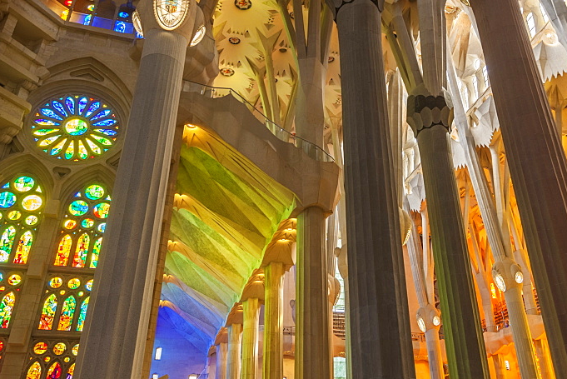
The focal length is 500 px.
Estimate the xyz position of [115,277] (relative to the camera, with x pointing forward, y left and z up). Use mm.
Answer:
(6192, 1949, -1025)

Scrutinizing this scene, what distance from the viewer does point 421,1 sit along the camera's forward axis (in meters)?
12.2

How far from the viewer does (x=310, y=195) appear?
1136 cm

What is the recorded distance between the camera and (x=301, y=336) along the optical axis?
1037 cm

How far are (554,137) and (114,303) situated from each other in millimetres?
5571

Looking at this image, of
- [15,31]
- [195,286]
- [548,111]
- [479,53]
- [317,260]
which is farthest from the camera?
[195,286]

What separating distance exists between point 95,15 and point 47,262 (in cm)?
711

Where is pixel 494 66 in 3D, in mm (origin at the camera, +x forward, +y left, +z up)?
(6458, -2838, 1652)

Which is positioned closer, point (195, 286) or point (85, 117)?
point (85, 117)

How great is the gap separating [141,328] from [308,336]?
4.66 metres

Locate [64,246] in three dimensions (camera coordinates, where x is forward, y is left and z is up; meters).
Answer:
(12.60, 5.14, -1.32)

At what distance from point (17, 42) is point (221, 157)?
563cm

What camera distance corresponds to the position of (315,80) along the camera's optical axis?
42.5 feet

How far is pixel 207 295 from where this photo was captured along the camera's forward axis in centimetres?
2267

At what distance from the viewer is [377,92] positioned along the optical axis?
7.79 metres

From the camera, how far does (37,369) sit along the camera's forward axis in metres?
11.3

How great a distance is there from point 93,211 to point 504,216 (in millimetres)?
12880

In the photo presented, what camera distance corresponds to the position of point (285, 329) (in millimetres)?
23093

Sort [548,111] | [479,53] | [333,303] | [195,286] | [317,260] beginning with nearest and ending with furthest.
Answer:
1. [548,111]
2. [317,260]
3. [333,303]
4. [479,53]
5. [195,286]

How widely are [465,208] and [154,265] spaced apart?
1665cm

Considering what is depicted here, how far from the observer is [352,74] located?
26.0 ft

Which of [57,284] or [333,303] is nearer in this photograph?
[57,284]

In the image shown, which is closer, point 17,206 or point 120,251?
point 120,251
